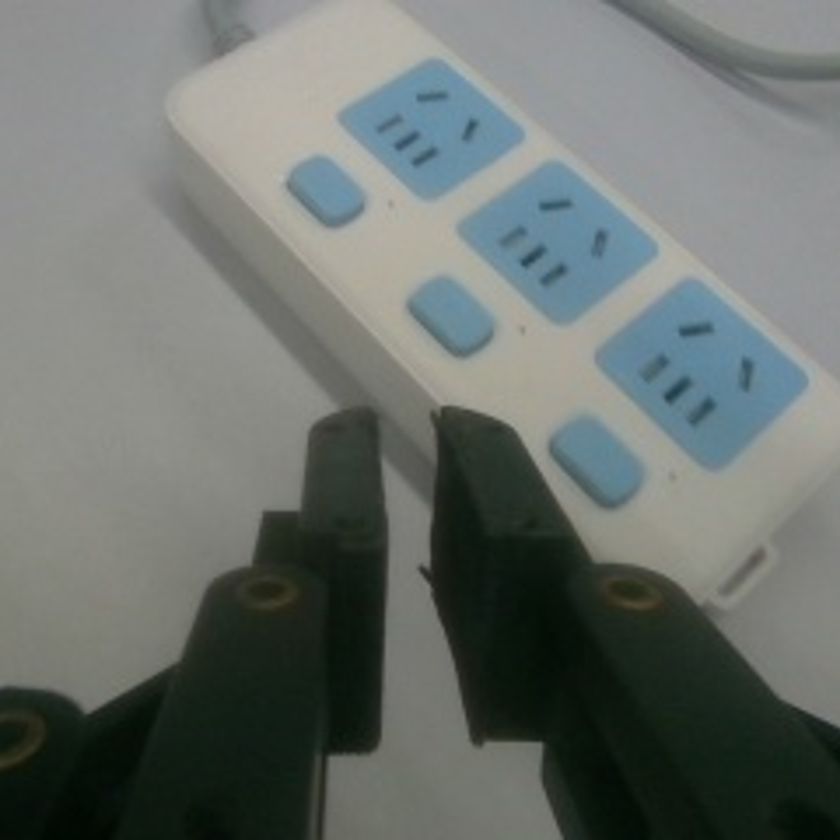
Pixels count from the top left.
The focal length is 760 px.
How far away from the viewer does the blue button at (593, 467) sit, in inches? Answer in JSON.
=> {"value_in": 5.8}
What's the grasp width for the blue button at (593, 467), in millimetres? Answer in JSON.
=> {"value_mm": 12}
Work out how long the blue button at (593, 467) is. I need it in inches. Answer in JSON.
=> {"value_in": 0.7}
